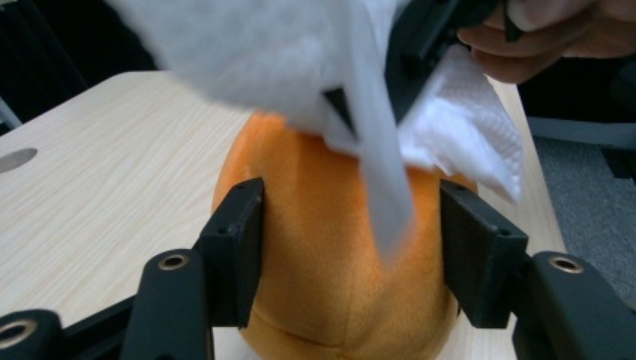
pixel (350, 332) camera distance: 7.7 cm
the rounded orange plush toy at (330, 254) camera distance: 8.1 cm
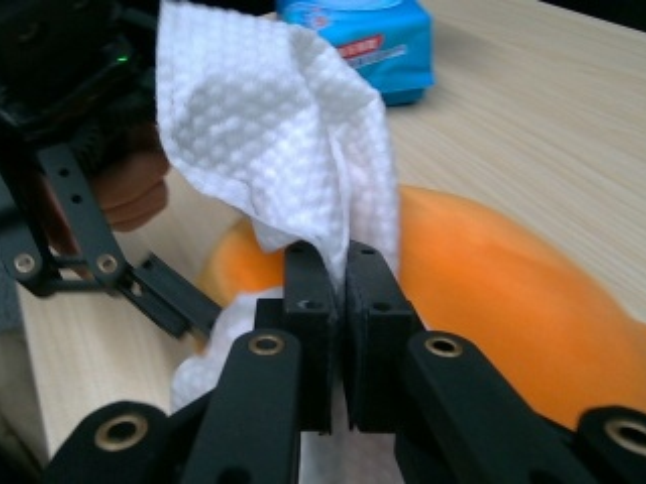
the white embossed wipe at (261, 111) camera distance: 9.3 cm
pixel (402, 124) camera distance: 35.9 cm
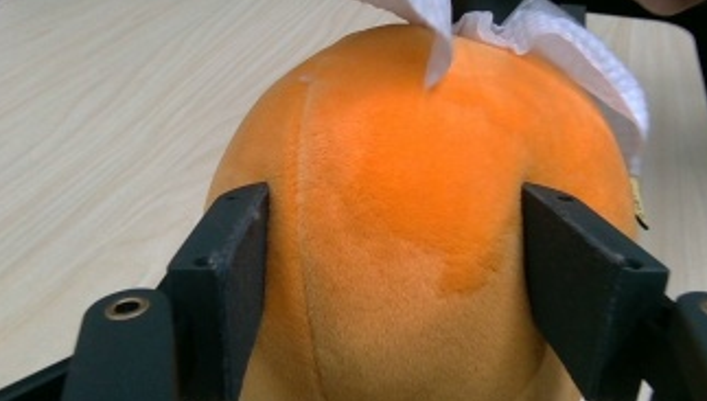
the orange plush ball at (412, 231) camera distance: 10.3 cm
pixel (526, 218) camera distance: 9.3 cm
